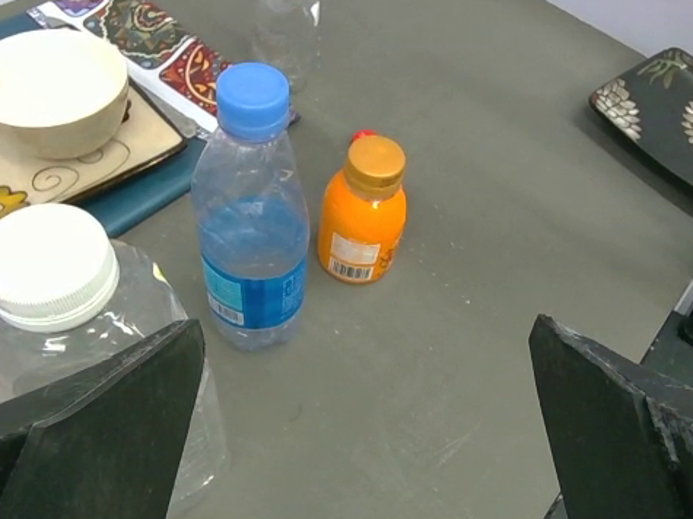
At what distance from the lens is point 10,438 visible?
0.249 feet

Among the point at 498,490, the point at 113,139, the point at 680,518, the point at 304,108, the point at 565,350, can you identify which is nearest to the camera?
the point at 680,518

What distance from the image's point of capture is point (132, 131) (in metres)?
0.502

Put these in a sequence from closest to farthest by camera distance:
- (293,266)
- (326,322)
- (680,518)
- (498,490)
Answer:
1. (680,518)
2. (293,266)
3. (498,490)
4. (326,322)

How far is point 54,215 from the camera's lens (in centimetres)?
18.9

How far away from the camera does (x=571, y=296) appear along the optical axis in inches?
18.75

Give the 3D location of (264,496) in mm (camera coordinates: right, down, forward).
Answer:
(-52, 151, 363)

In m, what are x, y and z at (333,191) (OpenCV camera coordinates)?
(-0.009, -0.048, 0.401)

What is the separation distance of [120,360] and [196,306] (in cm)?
32.5

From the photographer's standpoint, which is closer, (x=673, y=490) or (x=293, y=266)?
(x=673, y=490)

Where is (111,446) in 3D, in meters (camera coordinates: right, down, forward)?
(-0.041, 0.033, 0.100)

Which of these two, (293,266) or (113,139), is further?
(113,139)

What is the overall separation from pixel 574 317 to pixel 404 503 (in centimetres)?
21.0

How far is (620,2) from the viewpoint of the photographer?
71.0 centimetres

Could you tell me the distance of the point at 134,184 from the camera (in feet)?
1.566

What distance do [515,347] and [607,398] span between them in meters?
0.358

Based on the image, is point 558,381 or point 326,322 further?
point 326,322

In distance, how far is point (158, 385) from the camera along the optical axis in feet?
0.397

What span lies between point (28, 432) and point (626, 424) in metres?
0.091

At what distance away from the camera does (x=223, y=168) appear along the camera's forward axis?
0.273m

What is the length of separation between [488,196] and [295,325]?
0.233 meters

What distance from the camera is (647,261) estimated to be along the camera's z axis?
0.508 meters

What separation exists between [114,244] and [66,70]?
0.291 m
